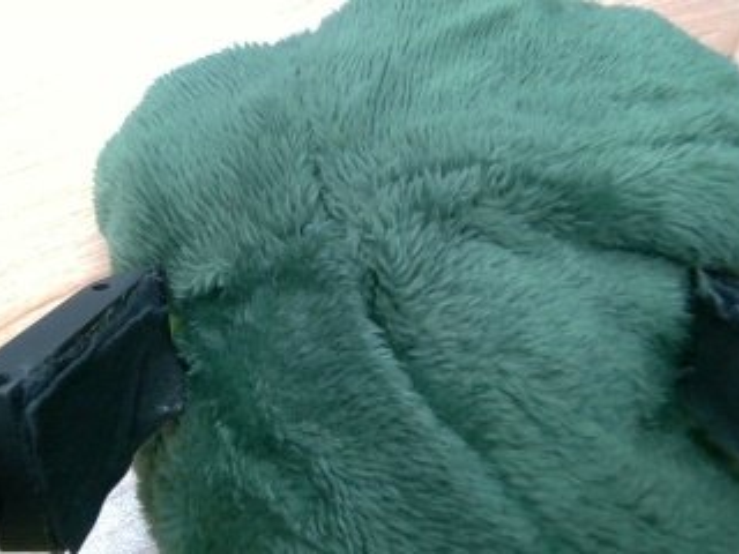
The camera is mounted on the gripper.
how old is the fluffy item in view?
Can't tell from a photo.
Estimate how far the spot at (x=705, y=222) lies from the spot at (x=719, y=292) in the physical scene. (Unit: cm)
1.1 cm
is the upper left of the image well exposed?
No, it's very bright and looks washed out.
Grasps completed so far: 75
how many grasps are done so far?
75 grasps
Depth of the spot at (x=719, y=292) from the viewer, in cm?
7.6 cm
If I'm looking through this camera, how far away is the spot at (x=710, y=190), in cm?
7.9 cm
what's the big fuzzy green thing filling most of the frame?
It's a piece of plush, furry fabric or a soft item made of it.
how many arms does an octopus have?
Eight
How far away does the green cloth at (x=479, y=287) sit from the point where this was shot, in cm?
7.8 cm
